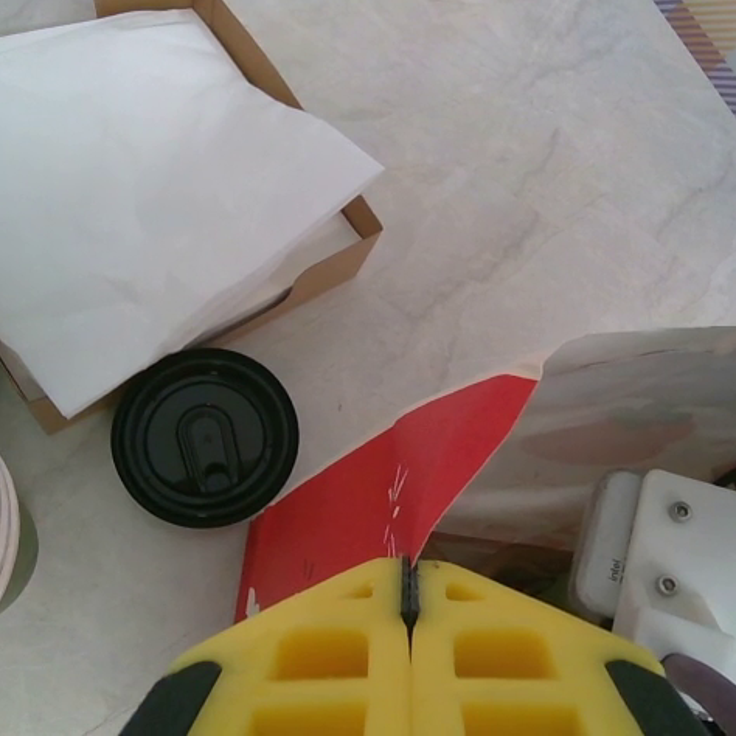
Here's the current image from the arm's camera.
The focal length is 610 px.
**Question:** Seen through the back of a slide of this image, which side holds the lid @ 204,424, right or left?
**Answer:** right

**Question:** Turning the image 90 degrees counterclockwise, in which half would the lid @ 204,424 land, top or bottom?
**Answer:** bottom

